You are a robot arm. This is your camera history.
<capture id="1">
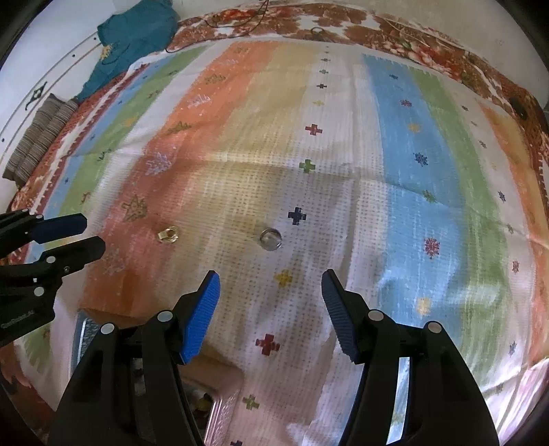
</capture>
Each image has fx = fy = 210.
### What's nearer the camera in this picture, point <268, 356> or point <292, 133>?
Point <268, 356>

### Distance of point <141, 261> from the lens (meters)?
0.190 m

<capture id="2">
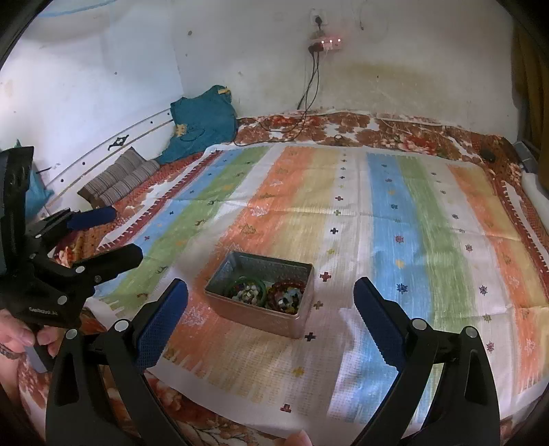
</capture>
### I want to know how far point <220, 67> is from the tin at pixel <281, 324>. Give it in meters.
1.364 m

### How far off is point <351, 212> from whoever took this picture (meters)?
0.458 m

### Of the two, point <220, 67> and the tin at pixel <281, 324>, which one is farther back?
Point <220, 67>

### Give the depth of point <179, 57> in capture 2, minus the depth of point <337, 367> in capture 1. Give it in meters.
0.861 m

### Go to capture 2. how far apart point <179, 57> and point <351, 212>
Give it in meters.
1.493 m

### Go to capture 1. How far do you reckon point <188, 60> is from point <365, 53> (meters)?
0.427 m

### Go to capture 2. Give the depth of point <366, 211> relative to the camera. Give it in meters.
0.459 m

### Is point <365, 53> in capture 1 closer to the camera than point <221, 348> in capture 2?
No

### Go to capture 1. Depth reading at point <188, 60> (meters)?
0.369 m

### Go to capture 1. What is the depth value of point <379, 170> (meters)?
0.203 m

